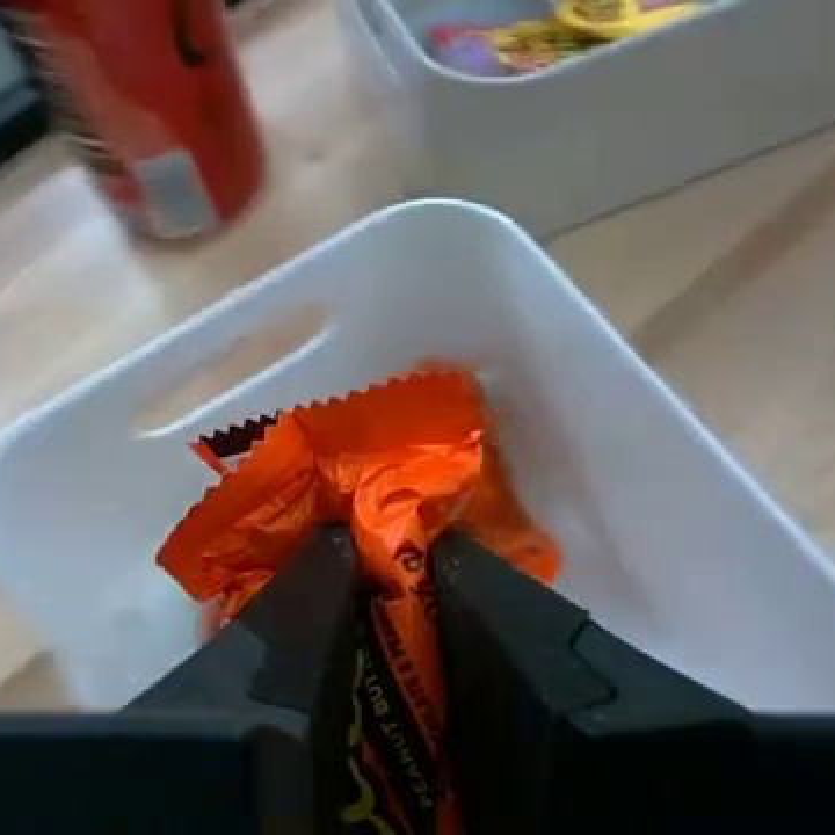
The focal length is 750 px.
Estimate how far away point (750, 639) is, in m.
0.165
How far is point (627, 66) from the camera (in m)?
0.188
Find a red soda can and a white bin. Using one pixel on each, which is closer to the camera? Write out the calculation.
Red soda can: pixel (131, 59), depth ≈ 20.6 cm
White bin: pixel (696, 571), depth ≈ 17.0 cm
Comparison: 17.0 < 20.6
Answer: white bin
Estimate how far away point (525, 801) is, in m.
0.067
